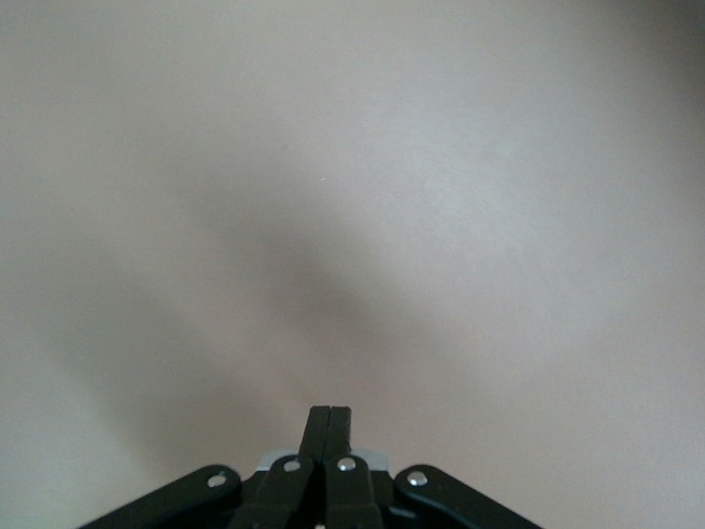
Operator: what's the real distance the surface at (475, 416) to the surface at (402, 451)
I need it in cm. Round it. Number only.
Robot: 8
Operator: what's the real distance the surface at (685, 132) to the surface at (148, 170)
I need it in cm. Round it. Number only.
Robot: 45
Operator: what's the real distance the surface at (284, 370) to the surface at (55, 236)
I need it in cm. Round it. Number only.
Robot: 25
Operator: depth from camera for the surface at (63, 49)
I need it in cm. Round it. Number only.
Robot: 37
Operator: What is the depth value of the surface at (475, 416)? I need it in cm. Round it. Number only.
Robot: 39
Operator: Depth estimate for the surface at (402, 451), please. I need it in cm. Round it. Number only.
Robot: 40
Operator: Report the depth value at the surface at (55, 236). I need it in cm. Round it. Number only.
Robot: 39
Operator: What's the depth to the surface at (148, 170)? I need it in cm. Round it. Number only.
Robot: 38
